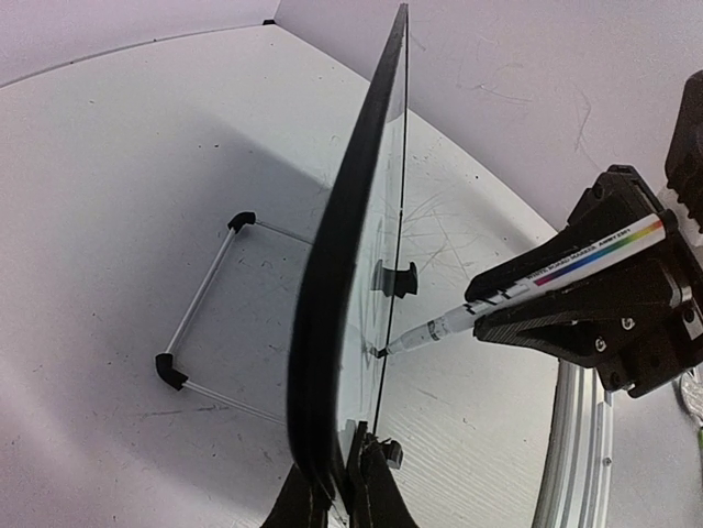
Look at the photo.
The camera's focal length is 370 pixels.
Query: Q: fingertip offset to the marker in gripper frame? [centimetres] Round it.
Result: 11 centimetres to the right, then 5 centimetres up, then 4 centimetres forward
